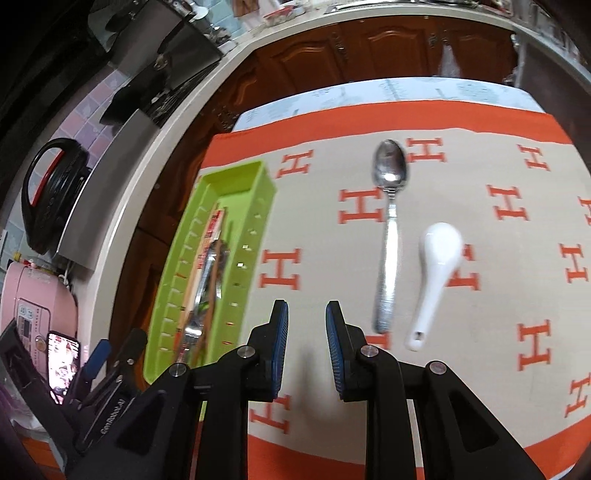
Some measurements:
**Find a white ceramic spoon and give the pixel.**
434,266

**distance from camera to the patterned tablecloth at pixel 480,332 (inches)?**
About 5.6 in.

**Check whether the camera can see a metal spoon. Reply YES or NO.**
YES.

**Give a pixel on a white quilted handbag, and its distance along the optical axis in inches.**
No white quilted handbag in this image.

